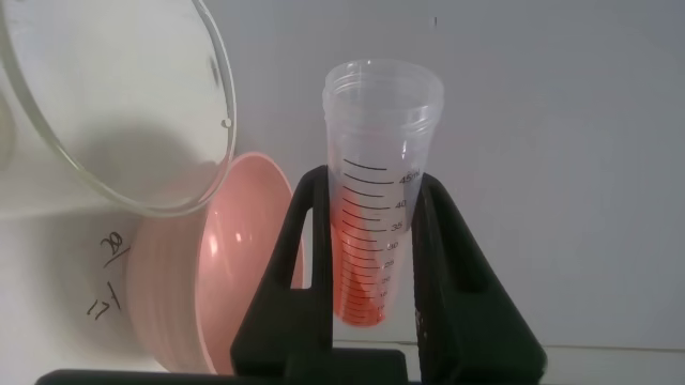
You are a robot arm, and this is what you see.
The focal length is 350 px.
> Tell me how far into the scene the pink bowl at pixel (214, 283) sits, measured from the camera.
25.7 cm
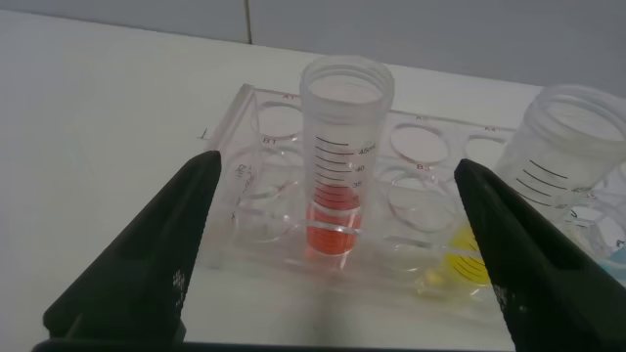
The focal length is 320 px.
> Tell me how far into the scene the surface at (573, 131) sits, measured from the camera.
10.1 cm
